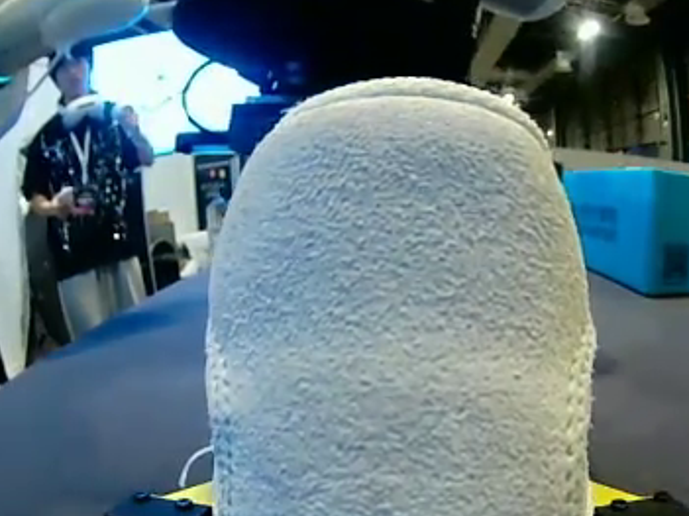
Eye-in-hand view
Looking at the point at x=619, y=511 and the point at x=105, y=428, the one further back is the point at x=105, y=428.
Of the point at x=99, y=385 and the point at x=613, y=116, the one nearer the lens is the point at x=99, y=385.
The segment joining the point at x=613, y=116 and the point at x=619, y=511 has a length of 712 centimeters.
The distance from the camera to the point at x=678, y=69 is 427 centimeters.
